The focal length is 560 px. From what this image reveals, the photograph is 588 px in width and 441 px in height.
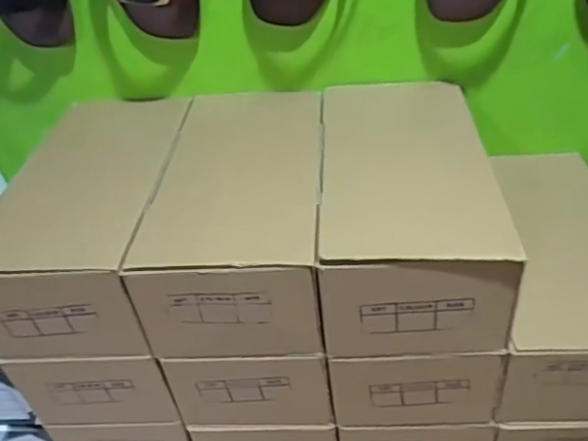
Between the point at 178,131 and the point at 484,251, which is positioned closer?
the point at 484,251

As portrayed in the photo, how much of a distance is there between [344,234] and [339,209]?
0.115ft

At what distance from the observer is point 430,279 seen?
1.255ft

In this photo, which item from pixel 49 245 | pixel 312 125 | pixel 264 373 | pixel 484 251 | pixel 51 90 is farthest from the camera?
pixel 51 90

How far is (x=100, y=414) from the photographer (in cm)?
51.2

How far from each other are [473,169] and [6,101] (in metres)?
0.52

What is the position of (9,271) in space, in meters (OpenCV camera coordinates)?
(-0.205, 0.037, 0.400)

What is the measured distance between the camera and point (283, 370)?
46.1 centimetres

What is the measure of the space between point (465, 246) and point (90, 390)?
13.56 inches

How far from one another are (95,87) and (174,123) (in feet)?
0.40

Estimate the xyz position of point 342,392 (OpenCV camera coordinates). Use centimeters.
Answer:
(4.1, 14.6, 47.0)

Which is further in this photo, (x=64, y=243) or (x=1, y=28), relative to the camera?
(x=1, y=28)

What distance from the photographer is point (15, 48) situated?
23.10 inches

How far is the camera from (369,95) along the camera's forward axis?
565 millimetres

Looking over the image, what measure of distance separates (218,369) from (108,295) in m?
0.11

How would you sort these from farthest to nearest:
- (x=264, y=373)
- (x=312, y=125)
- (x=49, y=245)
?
(x=312, y=125)
(x=264, y=373)
(x=49, y=245)

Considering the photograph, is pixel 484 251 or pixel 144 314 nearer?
pixel 484 251

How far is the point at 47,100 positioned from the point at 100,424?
0.36 meters

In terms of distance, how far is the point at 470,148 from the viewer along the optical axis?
47.4cm

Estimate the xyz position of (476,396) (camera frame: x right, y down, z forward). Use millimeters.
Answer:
(152, 147, 462)

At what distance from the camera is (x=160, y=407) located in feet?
1.64

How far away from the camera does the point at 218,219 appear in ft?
1.42

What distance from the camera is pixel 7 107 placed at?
637 mm
